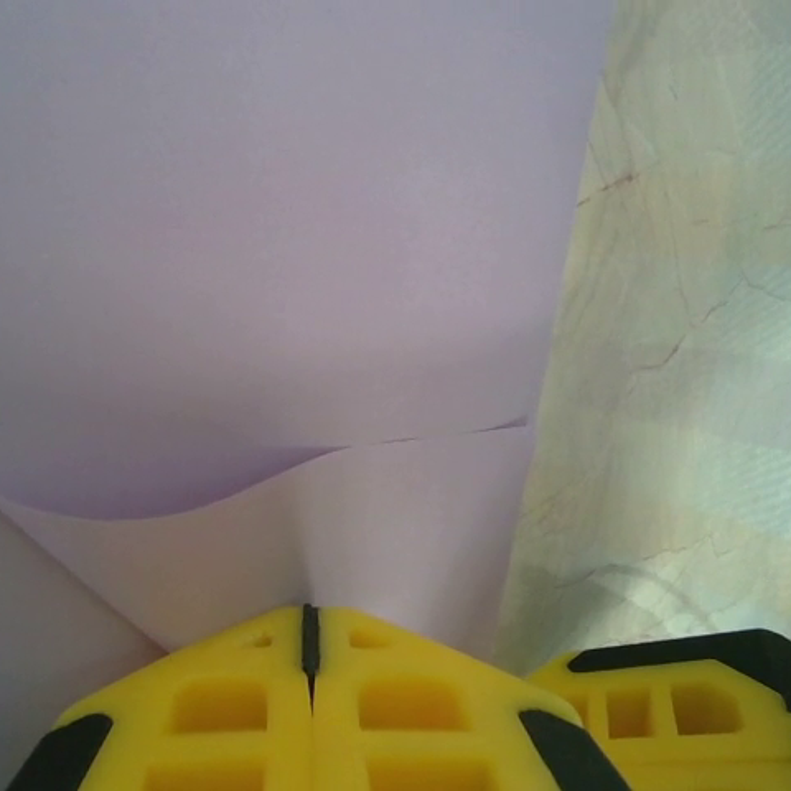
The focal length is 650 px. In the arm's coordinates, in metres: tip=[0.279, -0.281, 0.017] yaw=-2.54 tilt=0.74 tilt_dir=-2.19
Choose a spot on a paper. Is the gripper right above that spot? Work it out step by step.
Paper: at (393, 531)
Spot straight below the gripper: (301, 636)
Gap right in the image ≈ 0.019 m
Gap up in the image ≈ 0.011 m
Image right, in the arm's axes = (cos(yaw), sin(yaw)) = (cos(-2.54), sin(-2.54)) = (-0.824, -0.566)
Image up, in the arm's axes = (-sin(yaw), cos(yaw)) = (0.566, -0.824)
Move = gap right × image right + gap up × image up = 0.019 × (-0.824, -0.566) + 0.011 × (0.566, -0.824) = (-0.009, -0.020) m
Target = tip + move = (0.279, -0.281) + (-0.009, -0.020) = (0.270, -0.301) m
Length of the move = √((-0.009)² + (-0.020)²) = 0.022 m
Lined up (within 0.02 m)? 0.022 ≥ 0.02, so no
